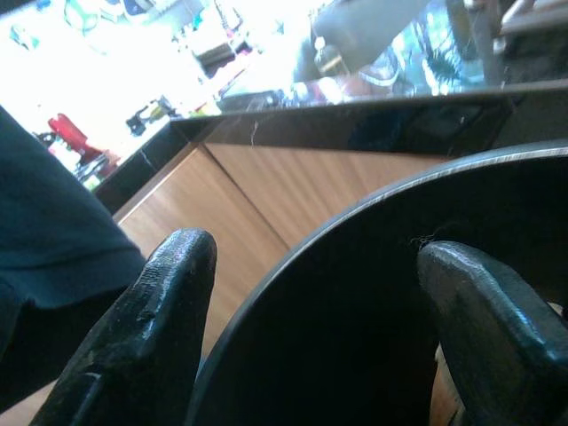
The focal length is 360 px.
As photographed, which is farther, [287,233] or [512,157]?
[287,233]

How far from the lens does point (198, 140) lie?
3.564 feet

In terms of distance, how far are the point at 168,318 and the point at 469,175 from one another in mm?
188

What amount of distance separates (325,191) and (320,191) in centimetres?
1.6

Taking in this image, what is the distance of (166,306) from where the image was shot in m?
0.07

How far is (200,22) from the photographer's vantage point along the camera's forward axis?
4.404 ft

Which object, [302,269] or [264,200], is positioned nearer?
[302,269]

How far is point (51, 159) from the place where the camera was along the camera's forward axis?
0.752 feet

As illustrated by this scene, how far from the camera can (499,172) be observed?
0.639 ft

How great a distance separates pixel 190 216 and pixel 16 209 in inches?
37.97

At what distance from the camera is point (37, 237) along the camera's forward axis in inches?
8.17

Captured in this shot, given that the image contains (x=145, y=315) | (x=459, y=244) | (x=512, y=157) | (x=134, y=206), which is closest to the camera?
(x=145, y=315)

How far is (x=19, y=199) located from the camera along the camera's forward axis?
0.680 ft

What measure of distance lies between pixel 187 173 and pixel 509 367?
3.674 feet

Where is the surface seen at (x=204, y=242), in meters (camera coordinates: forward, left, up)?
(0.092, 0.021, -0.008)

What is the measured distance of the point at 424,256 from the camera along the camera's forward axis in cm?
9.8

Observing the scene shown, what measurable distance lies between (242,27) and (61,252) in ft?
3.98

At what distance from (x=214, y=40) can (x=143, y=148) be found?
49.5cm

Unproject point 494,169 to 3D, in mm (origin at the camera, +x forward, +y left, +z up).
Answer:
(194, -112, 24)

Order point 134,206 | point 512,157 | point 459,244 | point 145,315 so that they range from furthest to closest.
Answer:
1. point 134,206
2. point 512,157
3. point 459,244
4. point 145,315

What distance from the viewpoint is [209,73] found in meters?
1.23

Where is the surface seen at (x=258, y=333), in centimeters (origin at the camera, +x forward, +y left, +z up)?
(23.6, 1.9, -7.8)

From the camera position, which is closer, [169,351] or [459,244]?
[169,351]
